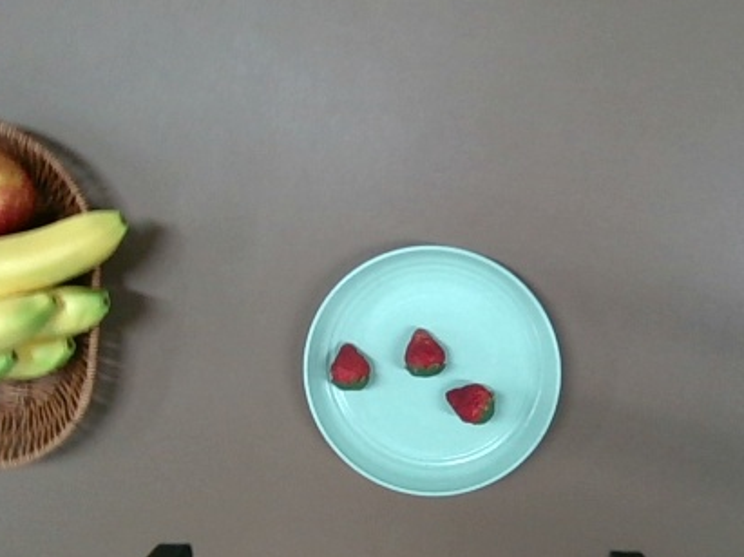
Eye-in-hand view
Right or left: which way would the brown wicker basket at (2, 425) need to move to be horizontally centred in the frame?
right
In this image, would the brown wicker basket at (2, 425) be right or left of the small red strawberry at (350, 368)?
left
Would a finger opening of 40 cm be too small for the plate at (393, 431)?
no
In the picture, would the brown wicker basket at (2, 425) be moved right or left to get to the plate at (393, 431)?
right
